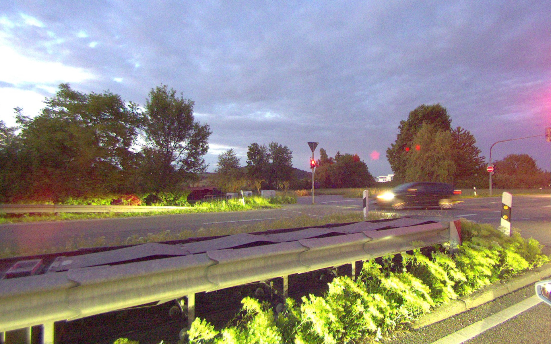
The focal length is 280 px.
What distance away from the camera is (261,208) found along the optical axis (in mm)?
16313

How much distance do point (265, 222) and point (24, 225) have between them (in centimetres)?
856

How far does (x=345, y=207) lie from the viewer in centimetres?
1718

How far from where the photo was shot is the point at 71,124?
14.5 m

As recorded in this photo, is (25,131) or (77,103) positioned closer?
(77,103)

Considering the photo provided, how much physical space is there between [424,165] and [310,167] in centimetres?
1988

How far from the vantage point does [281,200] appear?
2006cm

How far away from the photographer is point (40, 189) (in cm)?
1437

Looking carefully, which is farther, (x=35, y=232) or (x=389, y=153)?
(x=389, y=153)

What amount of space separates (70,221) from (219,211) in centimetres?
627

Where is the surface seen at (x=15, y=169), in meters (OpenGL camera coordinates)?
(-13.22, 0.20, -14.24)

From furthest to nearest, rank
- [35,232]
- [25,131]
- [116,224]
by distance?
1. [25,131]
2. [116,224]
3. [35,232]

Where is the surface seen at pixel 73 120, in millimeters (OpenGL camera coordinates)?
(-10699, 2692, -14846)

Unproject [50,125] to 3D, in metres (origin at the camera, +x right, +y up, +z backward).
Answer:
(-12.68, 2.60, -15.77)

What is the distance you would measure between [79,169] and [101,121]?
2893mm

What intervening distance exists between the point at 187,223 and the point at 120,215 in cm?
449

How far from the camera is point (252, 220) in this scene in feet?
35.4

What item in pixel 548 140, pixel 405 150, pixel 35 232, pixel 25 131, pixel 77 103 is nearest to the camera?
pixel 35 232

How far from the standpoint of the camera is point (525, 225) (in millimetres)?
8532

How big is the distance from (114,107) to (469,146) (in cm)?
4092

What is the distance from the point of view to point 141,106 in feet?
52.3

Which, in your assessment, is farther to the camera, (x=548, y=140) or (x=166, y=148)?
(x=548, y=140)

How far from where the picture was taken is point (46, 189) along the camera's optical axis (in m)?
14.5
